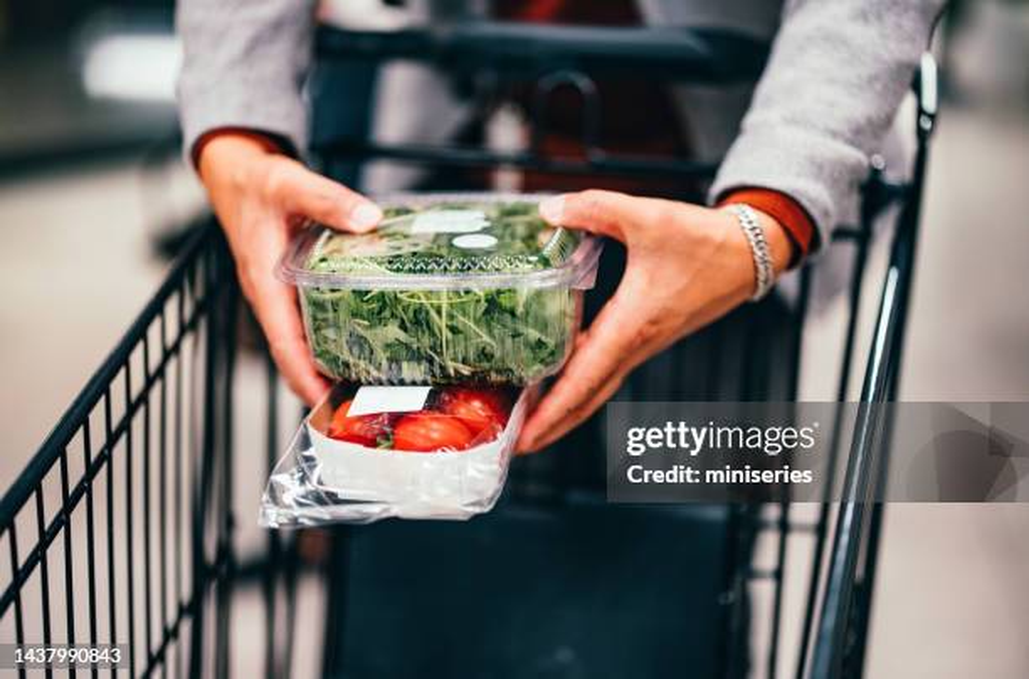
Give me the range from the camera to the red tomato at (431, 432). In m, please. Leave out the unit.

1.12

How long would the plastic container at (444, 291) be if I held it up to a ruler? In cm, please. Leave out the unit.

17

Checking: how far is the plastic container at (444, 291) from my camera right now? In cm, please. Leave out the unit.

112

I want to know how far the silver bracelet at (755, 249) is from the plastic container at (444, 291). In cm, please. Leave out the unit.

21

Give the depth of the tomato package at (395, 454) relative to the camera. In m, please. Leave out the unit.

1.11

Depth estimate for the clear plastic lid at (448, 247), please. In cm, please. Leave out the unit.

115

